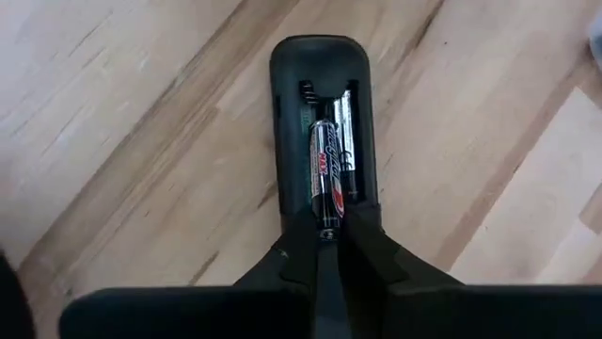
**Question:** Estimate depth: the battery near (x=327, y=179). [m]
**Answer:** 0.104 m.

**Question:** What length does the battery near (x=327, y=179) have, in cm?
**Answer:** 4.1 cm.

